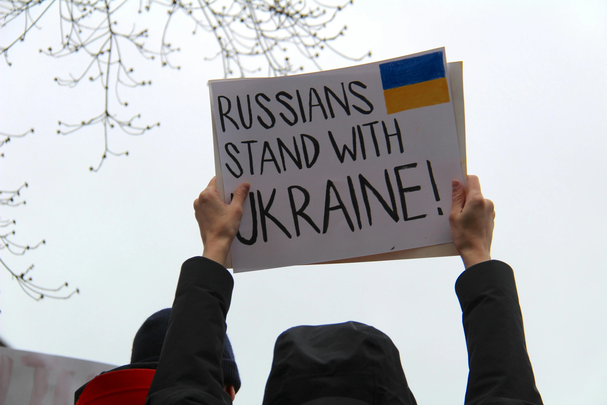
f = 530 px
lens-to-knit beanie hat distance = 1007 mm
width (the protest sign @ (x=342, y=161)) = 428 mm
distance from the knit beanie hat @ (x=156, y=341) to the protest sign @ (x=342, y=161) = 494 mm
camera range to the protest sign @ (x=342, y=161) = 914 mm
